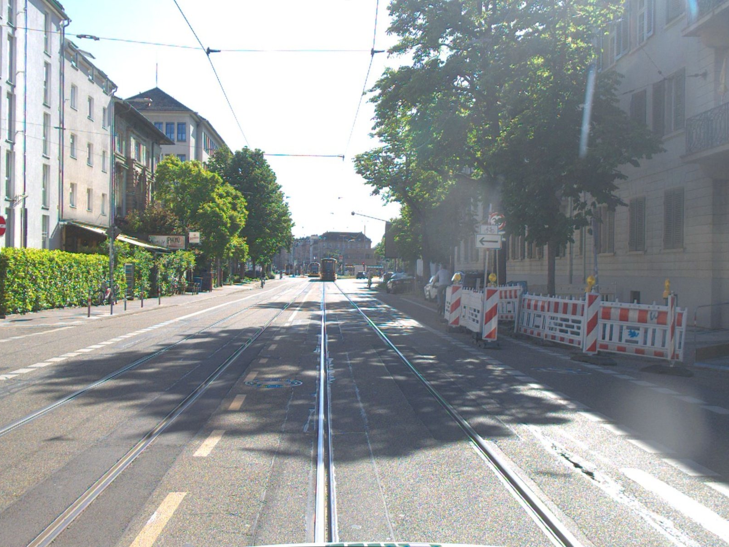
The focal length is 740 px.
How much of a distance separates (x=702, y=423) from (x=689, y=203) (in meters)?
15.2

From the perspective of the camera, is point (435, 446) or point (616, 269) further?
point (616, 269)

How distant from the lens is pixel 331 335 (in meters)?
17.4

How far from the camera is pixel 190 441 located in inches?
265

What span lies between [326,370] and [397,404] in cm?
325

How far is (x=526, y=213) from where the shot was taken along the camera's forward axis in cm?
2077

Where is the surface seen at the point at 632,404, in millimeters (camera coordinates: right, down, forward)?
(3185, 1486, 8852)

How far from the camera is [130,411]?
782 centimetres

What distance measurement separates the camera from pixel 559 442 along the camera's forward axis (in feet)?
22.2

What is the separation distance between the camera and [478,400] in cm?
887

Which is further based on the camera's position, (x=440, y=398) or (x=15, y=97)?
(x=15, y=97)

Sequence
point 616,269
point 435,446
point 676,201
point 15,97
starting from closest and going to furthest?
point 435,446 → point 676,201 → point 616,269 → point 15,97

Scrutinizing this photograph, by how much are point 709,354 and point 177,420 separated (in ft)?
36.5

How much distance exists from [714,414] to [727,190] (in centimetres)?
1345

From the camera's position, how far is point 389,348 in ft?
47.9

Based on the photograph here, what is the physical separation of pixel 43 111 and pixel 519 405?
37.7 metres

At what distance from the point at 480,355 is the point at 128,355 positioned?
6.44 meters

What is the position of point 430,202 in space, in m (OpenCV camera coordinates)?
(3.89, -4.01, 43.44)

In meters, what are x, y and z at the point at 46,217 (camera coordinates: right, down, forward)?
(-17.81, -2.98, 40.72)

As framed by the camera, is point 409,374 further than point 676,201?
No

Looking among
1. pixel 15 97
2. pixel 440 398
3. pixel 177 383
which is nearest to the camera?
pixel 440 398

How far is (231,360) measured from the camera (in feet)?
41.6

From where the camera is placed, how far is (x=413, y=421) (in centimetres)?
756
